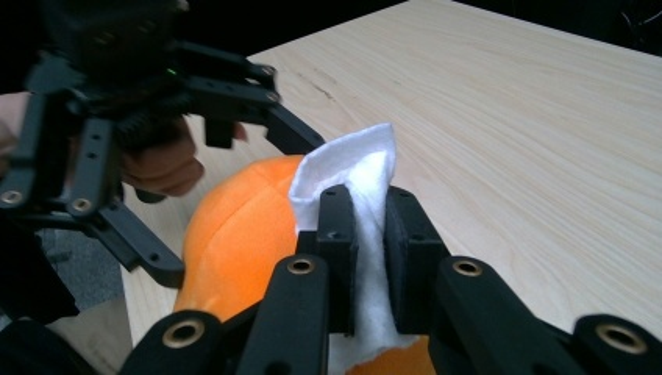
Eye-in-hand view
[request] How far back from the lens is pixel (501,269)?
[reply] Close to 23.0 cm.
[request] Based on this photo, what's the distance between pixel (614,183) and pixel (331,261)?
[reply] I'd say 30.1 cm.
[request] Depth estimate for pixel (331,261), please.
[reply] The depth is 7.3 cm.
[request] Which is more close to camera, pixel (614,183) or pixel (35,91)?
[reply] Pixel (35,91) is closest.
